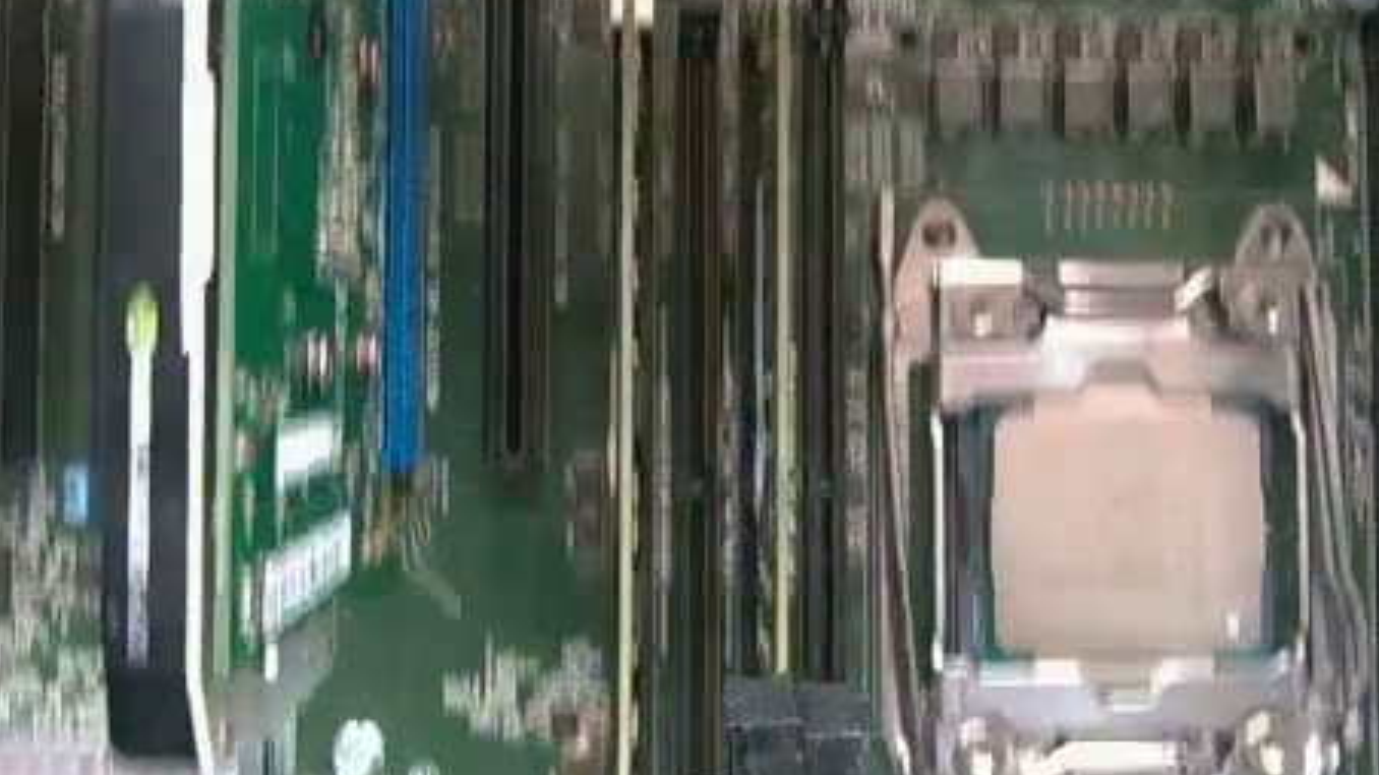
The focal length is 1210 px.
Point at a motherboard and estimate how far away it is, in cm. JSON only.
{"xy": [877, 129], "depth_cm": 19.7}
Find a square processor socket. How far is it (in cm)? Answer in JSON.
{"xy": [1127, 520], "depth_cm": 18.9}
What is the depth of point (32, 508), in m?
0.19
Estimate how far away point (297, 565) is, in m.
0.14
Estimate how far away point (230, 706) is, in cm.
12.9
